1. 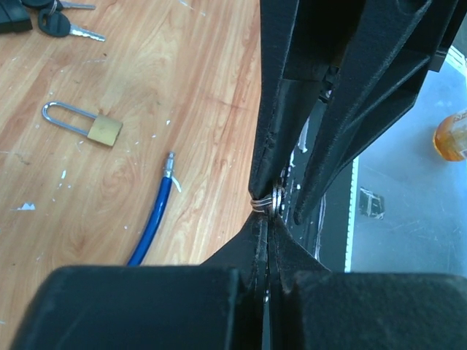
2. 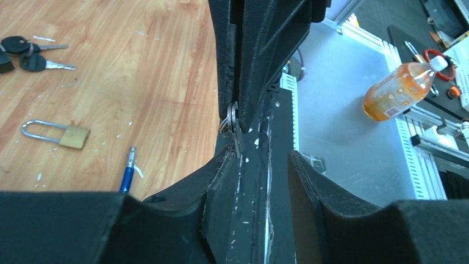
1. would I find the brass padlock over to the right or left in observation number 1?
left
